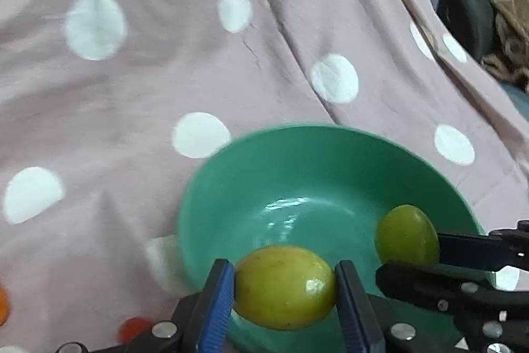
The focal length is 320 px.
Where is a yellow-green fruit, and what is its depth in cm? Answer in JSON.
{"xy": [285, 287], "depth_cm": 10.9}
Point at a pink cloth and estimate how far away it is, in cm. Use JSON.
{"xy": [128, 80], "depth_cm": 31.0}
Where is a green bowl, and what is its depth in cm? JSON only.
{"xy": [228, 181], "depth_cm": 24.8}
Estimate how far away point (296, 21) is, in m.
0.41
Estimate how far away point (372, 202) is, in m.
0.30
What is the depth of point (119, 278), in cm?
21.7
